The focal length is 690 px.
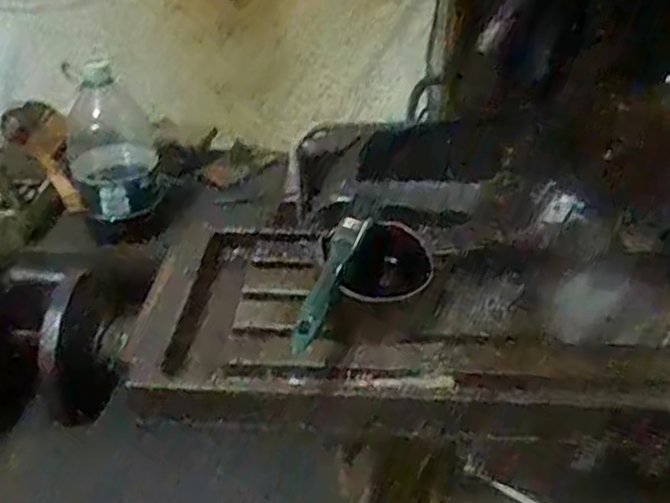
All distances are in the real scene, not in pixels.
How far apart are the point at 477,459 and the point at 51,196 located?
1.132 metres

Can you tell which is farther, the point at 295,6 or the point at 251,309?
the point at 295,6

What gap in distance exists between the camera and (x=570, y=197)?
2.929 feet

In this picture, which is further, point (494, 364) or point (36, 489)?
point (36, 489)

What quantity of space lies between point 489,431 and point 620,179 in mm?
421

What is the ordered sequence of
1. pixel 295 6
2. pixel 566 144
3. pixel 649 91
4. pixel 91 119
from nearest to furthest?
pixel 649 91, pixel 566 144, pixel 91 119, pixel 295 6

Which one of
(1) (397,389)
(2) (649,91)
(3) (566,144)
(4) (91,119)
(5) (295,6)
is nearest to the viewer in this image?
(1) (397,389)

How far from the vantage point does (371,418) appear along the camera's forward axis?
58.2 centimetres

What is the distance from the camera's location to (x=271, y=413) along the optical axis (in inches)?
23.12

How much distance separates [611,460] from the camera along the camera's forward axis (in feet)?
1.906

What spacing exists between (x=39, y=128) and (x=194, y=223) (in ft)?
1.626

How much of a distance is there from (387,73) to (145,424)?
51.65 inches

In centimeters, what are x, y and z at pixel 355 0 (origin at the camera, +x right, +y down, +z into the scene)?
(4.6, -58.1, 160.6)

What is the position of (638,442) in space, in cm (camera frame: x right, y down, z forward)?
(24.9, 15.7, 57.3)

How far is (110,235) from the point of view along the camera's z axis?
146.5 centimetres

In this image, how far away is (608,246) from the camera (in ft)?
2.095

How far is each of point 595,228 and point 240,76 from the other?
131.7 cm

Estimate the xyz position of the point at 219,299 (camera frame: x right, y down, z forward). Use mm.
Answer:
(-110, 46, 661)

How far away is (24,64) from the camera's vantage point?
1.864 metres

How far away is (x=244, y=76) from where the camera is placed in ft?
5.847

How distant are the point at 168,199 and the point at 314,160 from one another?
0.718 meters

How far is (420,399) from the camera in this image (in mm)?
564

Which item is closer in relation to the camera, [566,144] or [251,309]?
[251,309]
